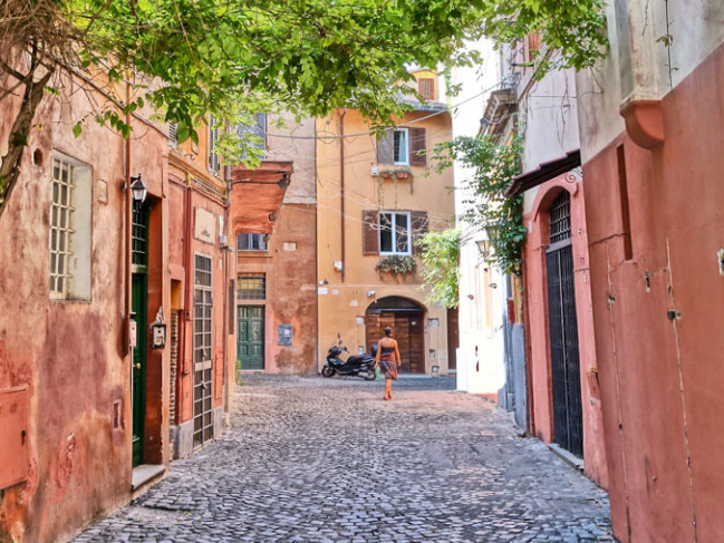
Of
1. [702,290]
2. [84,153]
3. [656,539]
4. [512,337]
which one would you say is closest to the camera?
[702,290]

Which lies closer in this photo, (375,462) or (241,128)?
(375,462)

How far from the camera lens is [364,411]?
14.2 m

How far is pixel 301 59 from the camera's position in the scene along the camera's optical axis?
526cm

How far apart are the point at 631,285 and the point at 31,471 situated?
4.47m

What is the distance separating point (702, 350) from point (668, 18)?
1.93 metres

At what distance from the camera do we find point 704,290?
4.01m

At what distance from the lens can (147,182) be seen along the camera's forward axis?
25.4ft

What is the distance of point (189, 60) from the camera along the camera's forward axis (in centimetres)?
501

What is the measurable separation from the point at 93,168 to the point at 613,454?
16.3 feet

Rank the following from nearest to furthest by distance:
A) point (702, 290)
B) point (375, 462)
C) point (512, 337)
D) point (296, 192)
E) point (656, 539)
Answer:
point (702, 290), point (656, 539), point (375, 462), point (512, 337), point (296, 192)

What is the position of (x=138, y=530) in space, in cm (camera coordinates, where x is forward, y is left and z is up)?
(595, 191, -221)

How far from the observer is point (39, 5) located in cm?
408

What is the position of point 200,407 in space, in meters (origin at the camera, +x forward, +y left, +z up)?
(10.12, 2.33, -1.96)

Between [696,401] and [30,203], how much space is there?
456 cm

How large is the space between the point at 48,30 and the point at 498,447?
8.06m

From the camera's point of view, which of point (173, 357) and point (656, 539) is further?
point (173, 357)

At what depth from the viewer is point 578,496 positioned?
7254mm

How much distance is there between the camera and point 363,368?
23377 mm

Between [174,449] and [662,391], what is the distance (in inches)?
251

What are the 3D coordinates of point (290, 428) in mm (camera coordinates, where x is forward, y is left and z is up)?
(11961, 1210, -2647)

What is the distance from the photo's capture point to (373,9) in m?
5.75

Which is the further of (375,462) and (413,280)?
(413,280)
